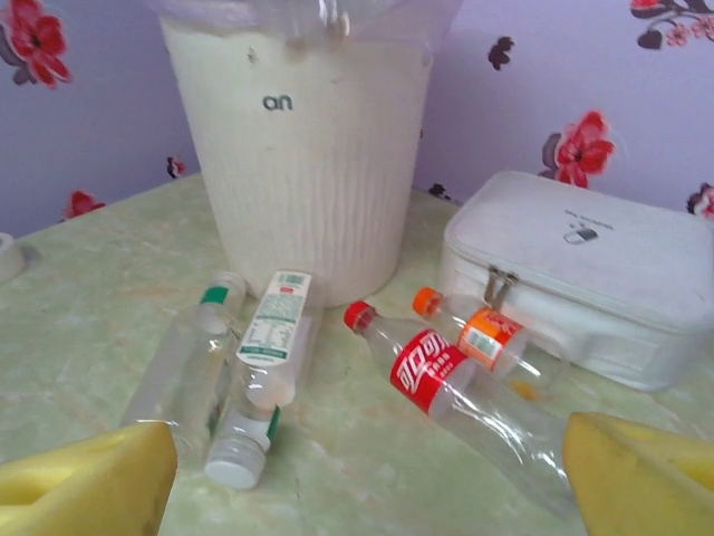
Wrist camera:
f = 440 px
Q: Were the red-labelled plastic bottle at (519, 436) moved across to the gripper's other side, would it appear left of the gripper in the image?
A: yes
Q: On which side of the red-labelled plastic bottle at (519, 436), right or left as the camera sees it, should a brace go so it doesn't tip when the gripper pulls it sideways?
A: left
